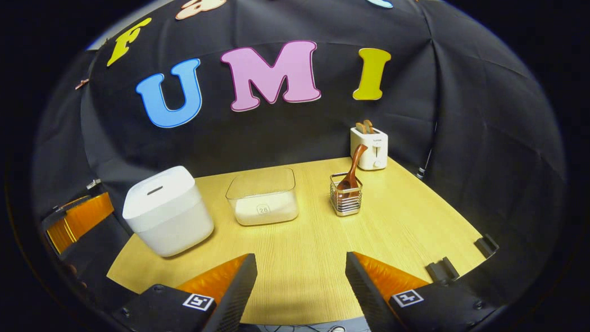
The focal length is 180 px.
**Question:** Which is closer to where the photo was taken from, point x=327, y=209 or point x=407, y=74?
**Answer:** point x=327, y=209

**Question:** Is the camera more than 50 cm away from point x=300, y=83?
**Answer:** yes

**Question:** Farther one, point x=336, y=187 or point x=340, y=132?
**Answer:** point x=340, y=132

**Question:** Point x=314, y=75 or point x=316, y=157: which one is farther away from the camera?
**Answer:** point x=316, y=157

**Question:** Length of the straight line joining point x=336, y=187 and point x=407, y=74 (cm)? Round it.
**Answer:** approx. 72 cm

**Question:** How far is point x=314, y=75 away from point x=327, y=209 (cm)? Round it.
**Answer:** approx. 57 cm

